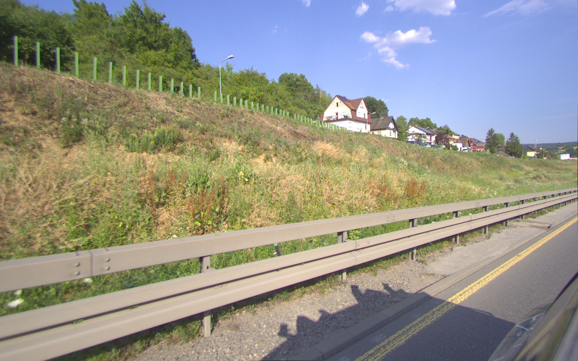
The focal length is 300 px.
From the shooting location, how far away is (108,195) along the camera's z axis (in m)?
5.31

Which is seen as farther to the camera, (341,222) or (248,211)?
(341,222)

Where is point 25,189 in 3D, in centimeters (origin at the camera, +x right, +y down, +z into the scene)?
(-406, 18, 466)

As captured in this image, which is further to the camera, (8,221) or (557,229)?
(557,229)

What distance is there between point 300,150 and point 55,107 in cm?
960

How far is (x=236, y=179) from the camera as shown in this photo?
7478 millimetres

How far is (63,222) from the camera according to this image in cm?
457

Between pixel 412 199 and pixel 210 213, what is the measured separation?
26.5ft

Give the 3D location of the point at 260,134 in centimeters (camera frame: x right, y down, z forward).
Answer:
(-114, -192, 1408)

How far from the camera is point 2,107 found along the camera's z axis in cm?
766

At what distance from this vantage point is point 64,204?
4.86m

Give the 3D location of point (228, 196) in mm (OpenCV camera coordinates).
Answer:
(-1258, 422, 6671)

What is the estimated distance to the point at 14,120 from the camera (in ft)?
25.1

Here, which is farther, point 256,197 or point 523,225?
point 523,225

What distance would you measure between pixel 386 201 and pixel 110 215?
27.1ft

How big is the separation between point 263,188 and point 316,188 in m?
1.83

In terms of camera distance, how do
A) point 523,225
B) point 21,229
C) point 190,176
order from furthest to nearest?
1. point 523,225
2. point 190,176
3. point 21,229

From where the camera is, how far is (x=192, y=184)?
20.9 feet

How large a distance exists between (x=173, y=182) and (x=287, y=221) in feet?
8.41

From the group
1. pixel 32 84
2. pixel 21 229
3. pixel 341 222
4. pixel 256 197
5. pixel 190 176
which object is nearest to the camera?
pixel 21 229

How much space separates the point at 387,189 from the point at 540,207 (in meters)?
5.48

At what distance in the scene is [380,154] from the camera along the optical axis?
2176 cm

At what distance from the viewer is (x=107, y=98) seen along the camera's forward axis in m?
10.5
